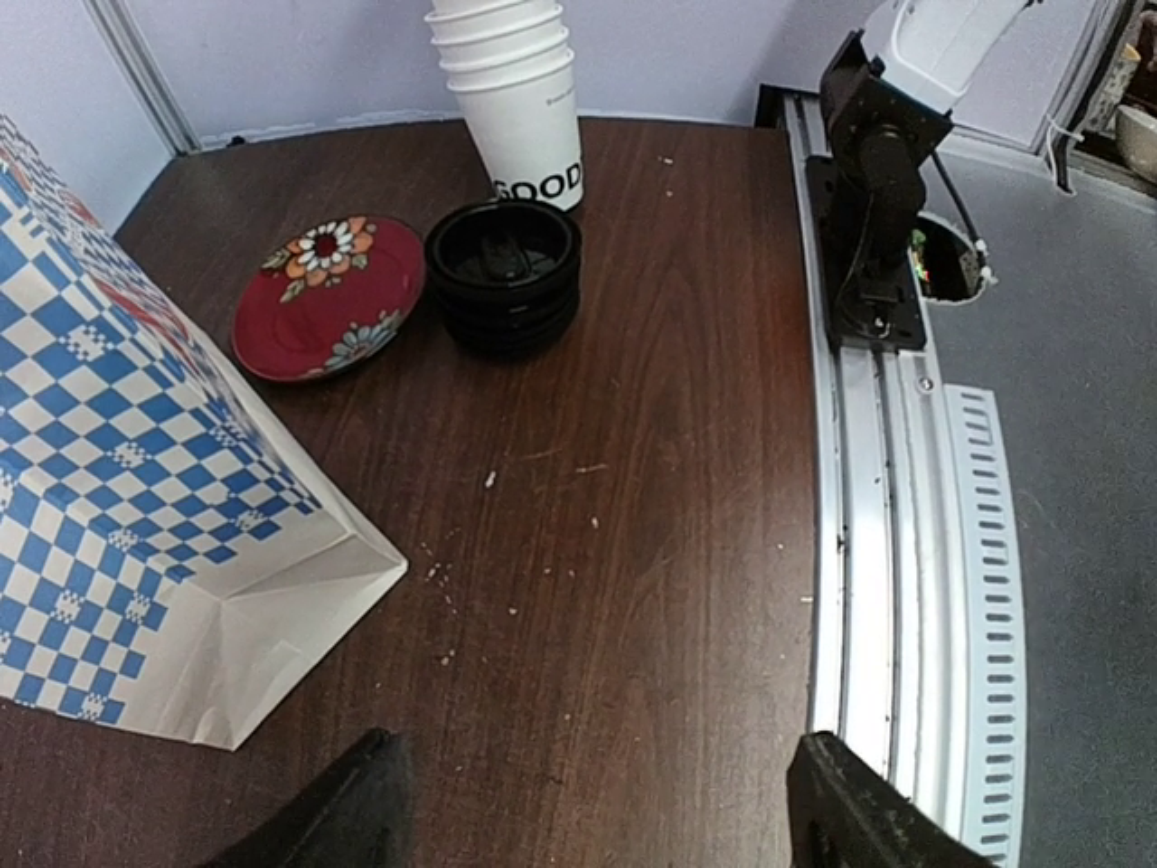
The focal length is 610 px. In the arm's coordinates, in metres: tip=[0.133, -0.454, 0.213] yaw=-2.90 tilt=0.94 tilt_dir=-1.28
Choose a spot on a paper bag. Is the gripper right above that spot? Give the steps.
Paper bag: at (187, 565)
Going straight down, the gripper lands at: (627, 767)
Gap right in the picture ≈ -0.175 m
Gap up in the picture ≈ 0.062 m
Picture right, in the arm's axes = (cos(yaw), sin(yaw)) = (cos(-2.90), sin(-2.90)) = (-0.971, -0.239)
Picture up, in the arm's axes = (-sin(yaw), cos(yaw)) = (0.239, -0.971)
Move = gap right · picture right + gap up · picture up = -0.175 · (-0.971, -0.239) + 0.062 · (0.239, -0.971) = (0.185, -0.018) m
Goal = tip + move = (0.133, -0.454) + (0.185, -0.018) = (0.318, -0.472) m
Length of the move = √(0.185² + (-0.018)²) = 0.186 m
Lined up (within 0.02 m)? 0.186 ≥ 0.02, so no
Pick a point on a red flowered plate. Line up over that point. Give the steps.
Red flowered plate: at (331, 297)
Going straight down, the gripper lands at: (627, 767)
Gap right in the picture ≈ -0.209 m
Gap up in the picture ≈ 0.299 m
Picture right, in the arm's axes = (cos(yaw), sin(yaw)) = (cos(-2.90), sin(-2.90)) = (-0.971, -0.239)
Picture up, in the arm's axes = (-sin(yaw), cos(yaw)) = (0.239, -0.971)
Move = gap right · picture right + gap up · picture up = -0.209 · (-0.971, -0.239) + 0.299 · (0.239, -0.971) = (0.274, -0.240) m
Goal = tip + move = (0.133, -0.454) + (0.274, -0.240) = (0.407, -0.694) m
Length of the move = √(0.274² + (-0.240)²) = 0.364 m
Lined up already (within 0.02 m)? 0.364 ≥ 0.02, so no
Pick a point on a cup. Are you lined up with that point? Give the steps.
Cup: at (492, 46)
Going straight down, the gripper lands at: (627, 767)
Gap right in the picture ≈ -0.067 m
Gap up in the picture ≈ 0.362 m
Picture right, in the arm's axes = (cos(yaw), sin(yaw)) = (cos(-2.90), sin(-2.90)) = (-0.971, -0.239)
Picture up, in the arm's axes = (-sin(yaw), cos(yaw)) = (0.239, -0.971)
Move = gap right · picture right + gap up · picture up = -0.067 · (-0.971, -0.239) + 0.362 · (0.239, -0.971) = (0.152, -0.335) m
Goal = tip + move = (0.133, -0.454) + (0.152, -0.335) = (0.285, -0.789) m
Length of the move = √(0.152² + (-0.335)²) = 0.368 m
Lined up (within 0.02 m)? 0.368 ≥ 0.02, so no
